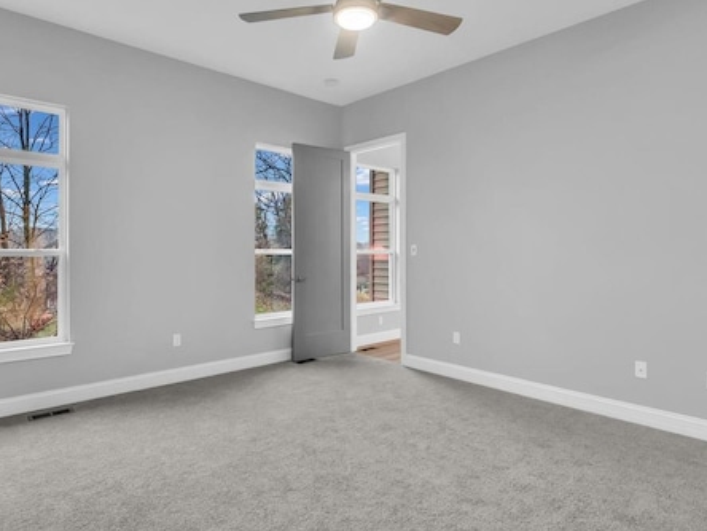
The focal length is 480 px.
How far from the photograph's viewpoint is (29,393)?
3.61 meters

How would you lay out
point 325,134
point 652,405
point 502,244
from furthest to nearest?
point 325,134 > point 502,244 > point 652,405

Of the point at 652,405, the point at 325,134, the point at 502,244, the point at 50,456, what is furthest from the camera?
the point at 325,134

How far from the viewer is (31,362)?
3610 millimetres

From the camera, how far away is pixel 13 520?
7.18 feet

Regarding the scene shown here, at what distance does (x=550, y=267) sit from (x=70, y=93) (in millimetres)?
4062

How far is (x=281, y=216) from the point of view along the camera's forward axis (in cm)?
536

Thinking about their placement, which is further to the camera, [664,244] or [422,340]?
[422,340]

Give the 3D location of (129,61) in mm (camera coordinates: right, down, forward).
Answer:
(-1917, -1748, 4046)

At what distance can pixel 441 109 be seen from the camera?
4678 mm

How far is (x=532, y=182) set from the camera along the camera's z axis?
403 centimetres

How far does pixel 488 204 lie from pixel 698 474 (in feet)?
7.98

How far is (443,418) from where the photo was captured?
140 inches

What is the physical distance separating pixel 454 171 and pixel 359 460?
282 centimetres

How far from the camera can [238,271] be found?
15.9 ft

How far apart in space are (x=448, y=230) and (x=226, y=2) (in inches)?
106

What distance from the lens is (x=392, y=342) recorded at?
6.41 m

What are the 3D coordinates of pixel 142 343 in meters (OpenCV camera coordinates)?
(-1.84, 0.67, 4.20)

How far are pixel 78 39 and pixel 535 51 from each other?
3695 millimetres

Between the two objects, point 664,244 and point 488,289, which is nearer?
point 664,244

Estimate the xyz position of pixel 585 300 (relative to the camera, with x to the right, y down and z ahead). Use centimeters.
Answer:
(176, 26, 373)

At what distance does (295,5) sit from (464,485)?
3201 mm
